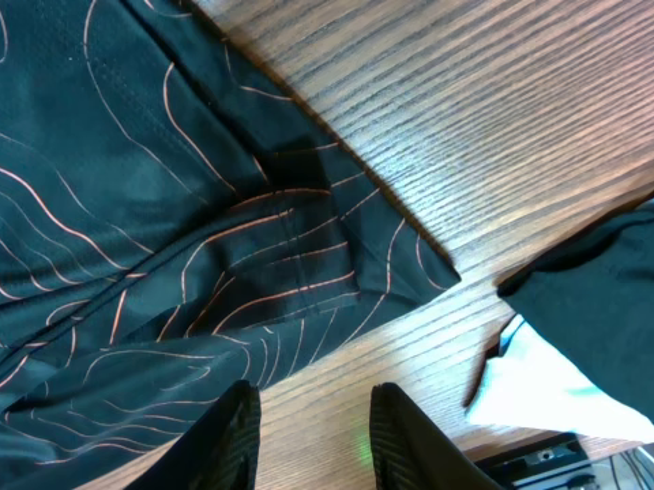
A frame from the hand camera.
Relative to the cloth near 634,297, is the camera's pointing error a leftward one? Format: JSON Answer: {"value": "yes"}
Which side of the cloth near 634,297 would you tap to send it away from the middle of the picture, right or left? Format: JSON Answer: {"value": "left"}
